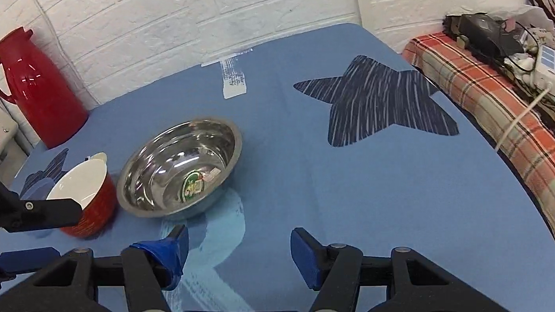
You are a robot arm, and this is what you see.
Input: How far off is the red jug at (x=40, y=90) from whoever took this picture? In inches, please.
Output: The camera is 21 in from the red jug at (x=40, y=90).
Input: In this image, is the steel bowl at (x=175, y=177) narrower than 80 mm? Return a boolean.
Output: False
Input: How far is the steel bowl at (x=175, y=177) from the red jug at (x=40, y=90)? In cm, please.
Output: Around 46 cm.
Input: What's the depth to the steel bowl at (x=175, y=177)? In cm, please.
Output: Approximately 34 cm.
